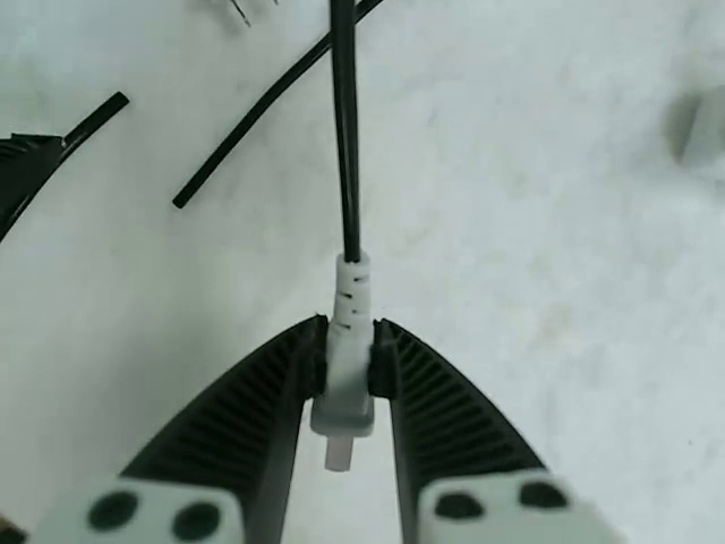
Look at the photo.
Query: Tell me how far into the scene the white plug at column 342, row 392 sits, measured from the camera. Use m. Answer in JSON.
Result: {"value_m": 0.128}
Query: Tell me how far into the scene the point at column 20, row 62 sits, measured from the camera. Use m. Answer in JSON.
Result: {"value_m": 0.199}
Query: Tell me how far into the scene the point at column 24, row 290 sits, measured from the camera. Use m. Answer in JSON.
Result: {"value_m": 0.200}
Query: Tell me how far into the scene the point at column 301, row 135 sits, measured from the camera. Use m. Answer in JSON.
Result: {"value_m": 0.193}
Query: Tell me how far into the scene the point at column 329, row 241 sits, measured from the camera. Use m. Answer in JSON.
Result: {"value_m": 0.193}
